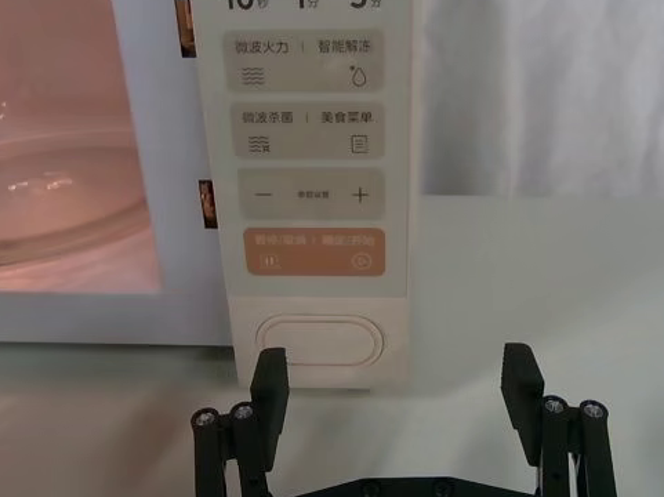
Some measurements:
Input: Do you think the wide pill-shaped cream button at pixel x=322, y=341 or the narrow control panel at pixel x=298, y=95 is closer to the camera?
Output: the narrow control panel
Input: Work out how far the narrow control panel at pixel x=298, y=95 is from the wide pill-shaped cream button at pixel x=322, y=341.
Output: roughly 113mm
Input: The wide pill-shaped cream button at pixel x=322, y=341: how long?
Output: roughly 57mm
